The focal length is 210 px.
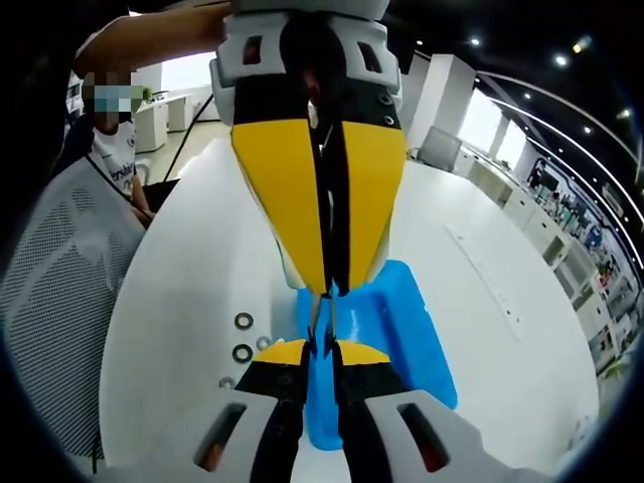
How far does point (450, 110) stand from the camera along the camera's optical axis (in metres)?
2.99

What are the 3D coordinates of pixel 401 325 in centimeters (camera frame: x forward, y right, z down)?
(20.5, 8.3, 8.5)

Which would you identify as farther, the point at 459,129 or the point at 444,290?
the point at 459,129

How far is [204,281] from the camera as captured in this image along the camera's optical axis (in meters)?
0.21

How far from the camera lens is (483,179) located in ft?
7.45

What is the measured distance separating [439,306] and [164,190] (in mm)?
963

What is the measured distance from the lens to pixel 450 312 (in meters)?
0.25

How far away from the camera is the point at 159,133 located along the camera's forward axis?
81.87 inches

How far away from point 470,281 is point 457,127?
4.58 meters

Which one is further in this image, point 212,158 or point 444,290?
point 212,158

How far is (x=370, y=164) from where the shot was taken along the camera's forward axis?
5.5 centimetres

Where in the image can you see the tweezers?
(315,313)

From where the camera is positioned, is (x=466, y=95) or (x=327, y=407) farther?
(x=466, y=95)

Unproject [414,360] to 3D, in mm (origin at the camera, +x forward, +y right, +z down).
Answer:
(174, 88, 113)

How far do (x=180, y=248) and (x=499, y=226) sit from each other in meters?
0.87

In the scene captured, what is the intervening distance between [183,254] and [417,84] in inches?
190.48

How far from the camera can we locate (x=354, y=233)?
5.6 cm

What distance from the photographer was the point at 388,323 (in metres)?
0.22
